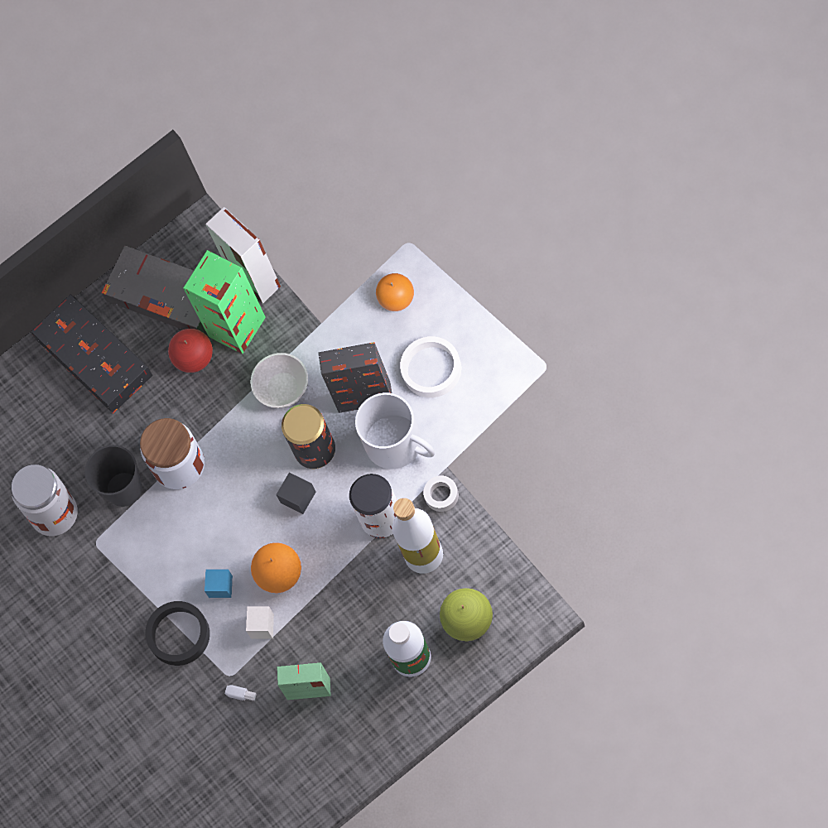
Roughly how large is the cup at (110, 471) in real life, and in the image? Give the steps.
Real size ≈ 9.6 cm
Endpoints: (105, 447), (119, 506)
Size in the image = √((119 − 105)² + (506 − 447)²) = 61 px
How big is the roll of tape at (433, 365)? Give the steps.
Real size ≈ 9.3 cm
Endpoints: (402, 376), (459, 357)
Size in the image = √((459 − 402)² + (376 − 357)²) = 60 px
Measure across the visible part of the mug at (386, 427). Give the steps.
Real size ≈ 11.9 cm
Endpoints: (370, 397), (407, 463)
Size in the image = √((407 − 370)² + (463 − 397)²) = 76 px
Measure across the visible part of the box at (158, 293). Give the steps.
Real size ≈ 9.6 cm
Endpoints: (150, 316), (171, 261)
Size in the image = √((171 − 150)² + (316 − 261)²) = 59 px
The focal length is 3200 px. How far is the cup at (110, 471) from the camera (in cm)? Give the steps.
Depth = focal length × real size / size in the image = 3200 × 9.6 / 61 = 503.6 cm
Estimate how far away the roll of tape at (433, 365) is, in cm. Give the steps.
Depth = focal length × real size / size in the image = 3200 × 9.3 / 60 = 496.0 cm
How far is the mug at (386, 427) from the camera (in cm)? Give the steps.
Depth = focal length × real size / size in the image = 3200 × 11.9 / 76 = 501.1 cm
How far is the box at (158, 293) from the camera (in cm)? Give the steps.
Depth = focal length × real size / size in the image = 3200 × 9.6 / 59 = 520.7 cm
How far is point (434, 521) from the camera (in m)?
4.930
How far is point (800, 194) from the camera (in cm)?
605.0
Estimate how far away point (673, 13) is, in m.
6.216
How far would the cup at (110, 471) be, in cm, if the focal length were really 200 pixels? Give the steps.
Depth = focal length × real size / size in the image = 200 × 9.6 / 61 = 31.5 cm
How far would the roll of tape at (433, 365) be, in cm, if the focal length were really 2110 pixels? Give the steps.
Depth = focal length × real size / size in the image = 2110 × 9.3 / 60 = 327.1 cm
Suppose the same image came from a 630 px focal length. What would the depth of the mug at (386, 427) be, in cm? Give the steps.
Depth = focal length × real size / size in the image = 630 × 11.9 / 76 = 98.6 cm
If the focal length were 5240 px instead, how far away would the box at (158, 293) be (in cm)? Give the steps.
Depth = focal length × real size / size in the image = 5240 × 9.6 / 59 = 852.6 cm
